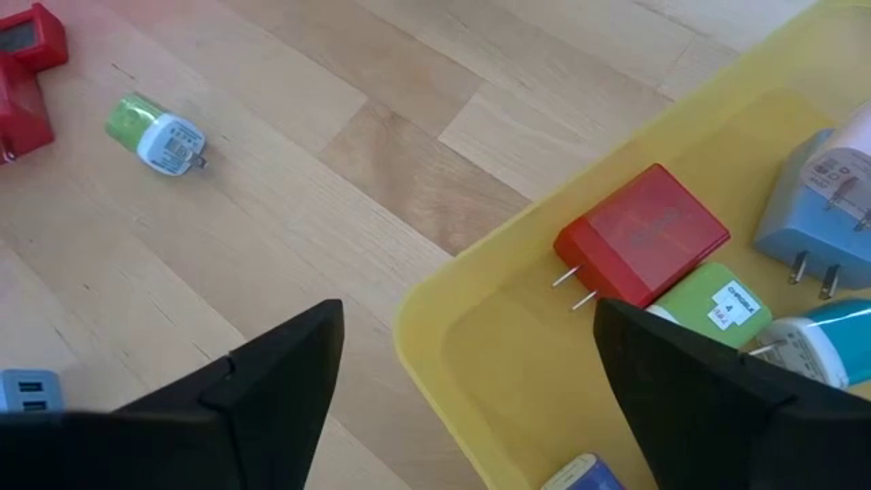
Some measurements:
Tell the distance of the fingers tips to the red charger at pixel column 633, row 245. (Unit: m) Just the number. 0.104
For alignment with the yellow plastic tray at pixel column 494, row 345, is a left correction of the hand required? No
Tell me how the hand must move, in its own frame, to be at the red plug block at pixel column 25, row 127. (Unit: m) Just the number. Positive means right and up and forward. [-0.241, 0.032, 0.156]
Moving forward 0.2m along where it's aimed, does the hand stay short of the yellow plastic tray at pixel column 494, row 345? No
Per the end effector's camera, does it need to go up or down to point at the yellow plastic tray at pixel column 494, row 345? down
